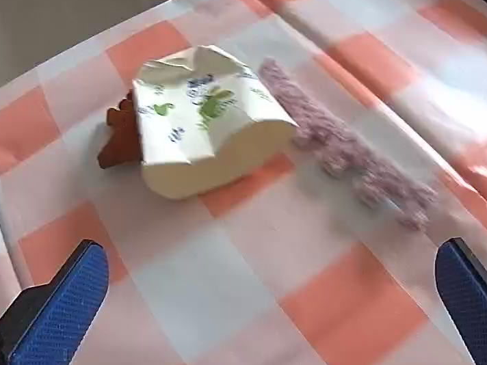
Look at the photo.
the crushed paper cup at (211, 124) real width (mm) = 76
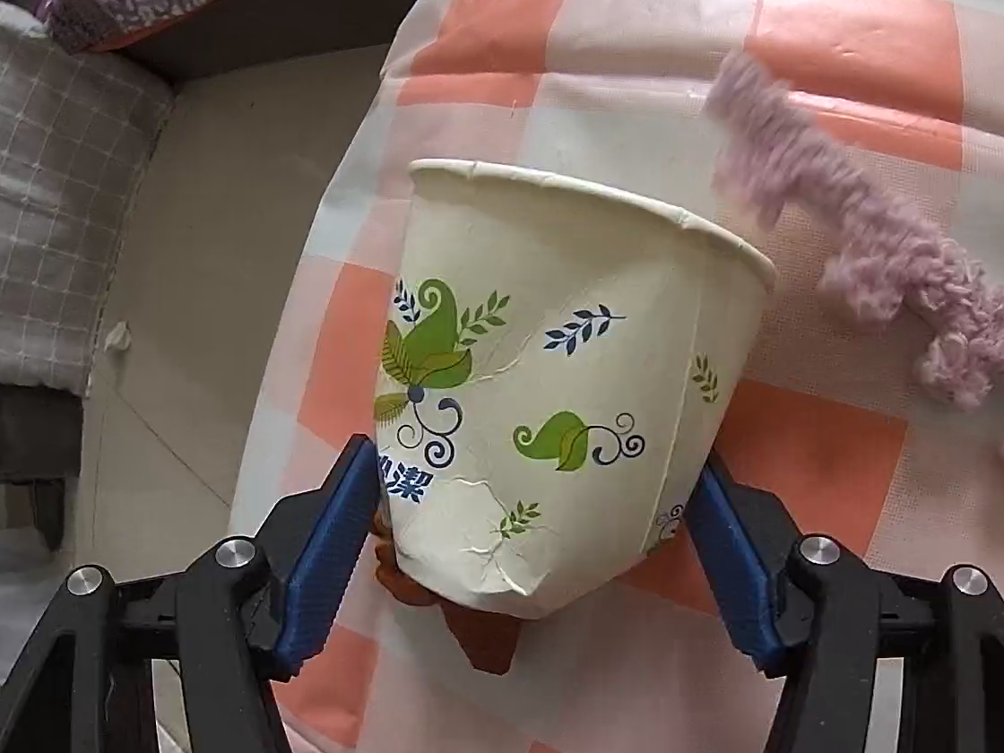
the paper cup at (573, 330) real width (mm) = 62
